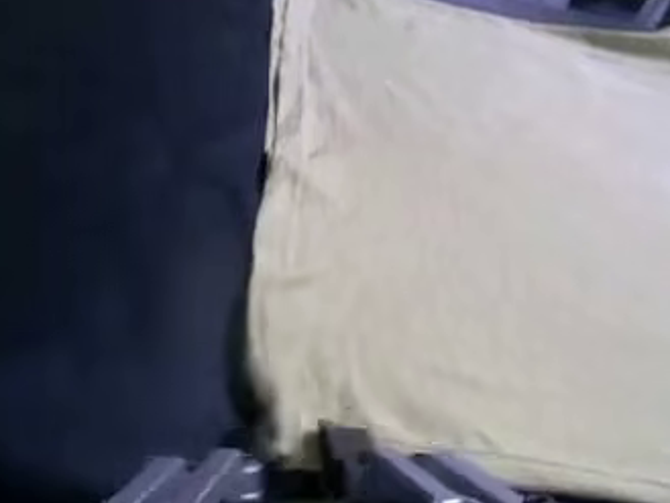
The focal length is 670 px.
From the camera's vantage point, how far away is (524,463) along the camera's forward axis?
253mm

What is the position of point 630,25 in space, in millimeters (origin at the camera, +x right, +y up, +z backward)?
(277, 213, -669)

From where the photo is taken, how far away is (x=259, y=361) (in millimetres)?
249

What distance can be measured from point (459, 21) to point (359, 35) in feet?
0.354

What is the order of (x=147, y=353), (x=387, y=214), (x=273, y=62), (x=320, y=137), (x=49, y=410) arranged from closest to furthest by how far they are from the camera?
(x=49, y=410) → (x=147, y=353) → (x=387, y=214) → (x=320, y=137) → (x=273, y=62)

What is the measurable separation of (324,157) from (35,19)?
0.728ft

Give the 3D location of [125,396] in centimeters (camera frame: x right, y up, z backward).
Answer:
(-7.4, -5.1, -22.6)

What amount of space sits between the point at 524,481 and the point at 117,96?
292mm

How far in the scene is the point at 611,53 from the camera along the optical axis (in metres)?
0.598

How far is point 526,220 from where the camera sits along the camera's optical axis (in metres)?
0.370

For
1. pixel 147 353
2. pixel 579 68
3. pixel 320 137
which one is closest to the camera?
pixel 147 353

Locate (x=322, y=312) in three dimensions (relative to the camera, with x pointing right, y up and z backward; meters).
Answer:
(-0.006, -0.026, -0.283)

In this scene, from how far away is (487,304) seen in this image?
31.2cm

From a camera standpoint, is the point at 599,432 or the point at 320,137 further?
the point at 320,137

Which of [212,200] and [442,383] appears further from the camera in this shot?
[212,200]

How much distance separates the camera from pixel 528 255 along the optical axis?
0.347m

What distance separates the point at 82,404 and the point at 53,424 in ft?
0.039

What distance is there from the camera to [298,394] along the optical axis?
24.5 cm

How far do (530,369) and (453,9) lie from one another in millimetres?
396

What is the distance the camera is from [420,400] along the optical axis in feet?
0.853

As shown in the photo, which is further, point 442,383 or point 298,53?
point 298,53

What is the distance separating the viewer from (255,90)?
421mm

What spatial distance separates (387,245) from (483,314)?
56 mm
